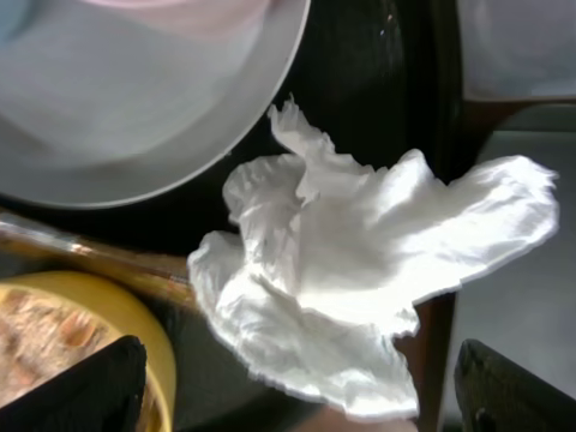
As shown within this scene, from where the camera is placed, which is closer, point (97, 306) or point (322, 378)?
point (322, 378)

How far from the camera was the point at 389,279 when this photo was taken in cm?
11.8

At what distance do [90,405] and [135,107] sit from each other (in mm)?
133

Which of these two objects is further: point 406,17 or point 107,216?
point 107,216

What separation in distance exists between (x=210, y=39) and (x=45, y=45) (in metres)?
0.071

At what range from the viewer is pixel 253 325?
0.441ft

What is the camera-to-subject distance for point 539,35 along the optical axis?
0.160m

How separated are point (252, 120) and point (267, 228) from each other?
1.84 inches

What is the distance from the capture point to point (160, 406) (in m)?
0.170

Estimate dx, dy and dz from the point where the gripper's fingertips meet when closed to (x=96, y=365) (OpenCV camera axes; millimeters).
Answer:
(-40, -5, -18)

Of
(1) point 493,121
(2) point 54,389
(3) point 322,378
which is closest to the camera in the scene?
(2) point 54,389

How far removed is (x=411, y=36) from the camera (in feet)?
0.526

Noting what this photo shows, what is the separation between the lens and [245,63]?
16.3cm

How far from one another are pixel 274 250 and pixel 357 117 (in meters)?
0.077

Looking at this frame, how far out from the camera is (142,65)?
0.551 feet

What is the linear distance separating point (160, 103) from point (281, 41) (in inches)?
2.35

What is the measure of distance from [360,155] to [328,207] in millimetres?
54

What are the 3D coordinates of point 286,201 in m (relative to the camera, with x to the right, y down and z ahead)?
(-0.001, -0.005, 0.141)

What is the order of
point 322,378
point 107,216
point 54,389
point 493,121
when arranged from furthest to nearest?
point 107,216, point 493,121, point 322,378, point 54,389

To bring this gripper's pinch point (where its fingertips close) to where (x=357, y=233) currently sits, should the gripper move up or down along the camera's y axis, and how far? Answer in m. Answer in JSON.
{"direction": "up", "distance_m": 0.029}

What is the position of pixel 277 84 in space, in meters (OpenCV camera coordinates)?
(-0.004, -0.051, 0.152)

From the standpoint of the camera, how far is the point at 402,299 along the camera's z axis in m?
0.124

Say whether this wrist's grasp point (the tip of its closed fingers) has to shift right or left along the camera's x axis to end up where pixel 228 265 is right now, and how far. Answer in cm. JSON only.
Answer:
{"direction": "left", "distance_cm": 2.4}

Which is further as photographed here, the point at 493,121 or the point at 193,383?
the point at 193,383

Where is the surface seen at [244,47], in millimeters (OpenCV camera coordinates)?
(-18, -71, 163)

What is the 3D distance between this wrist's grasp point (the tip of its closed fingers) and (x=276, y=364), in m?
0.041

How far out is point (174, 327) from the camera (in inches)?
7.75
